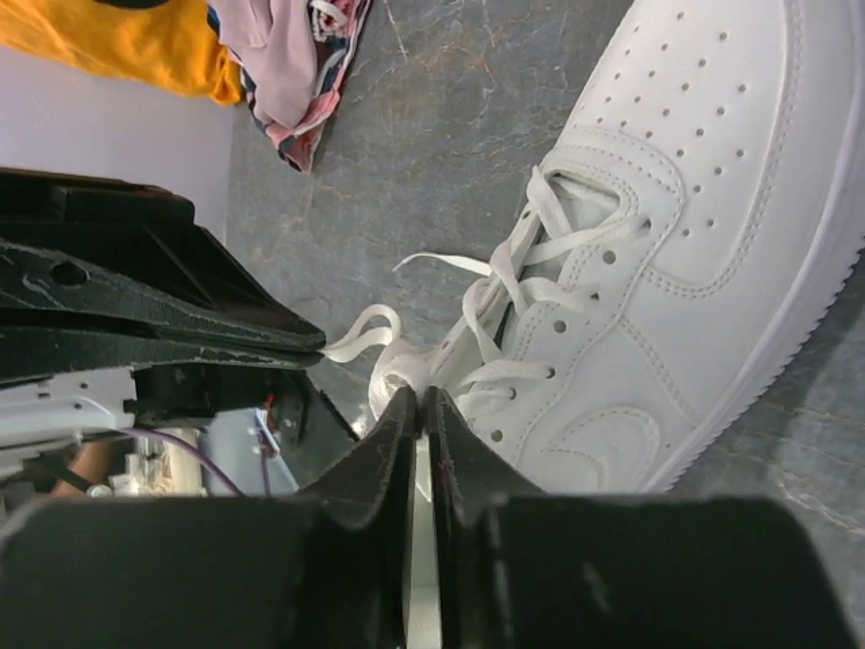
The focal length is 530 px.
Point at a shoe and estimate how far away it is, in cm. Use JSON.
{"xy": [683, 244], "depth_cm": 15.4}
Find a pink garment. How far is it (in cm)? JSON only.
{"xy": [268, 33], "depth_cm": 44.7}
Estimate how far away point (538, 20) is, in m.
0.266
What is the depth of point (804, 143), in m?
0.143
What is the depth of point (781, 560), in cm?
3.1
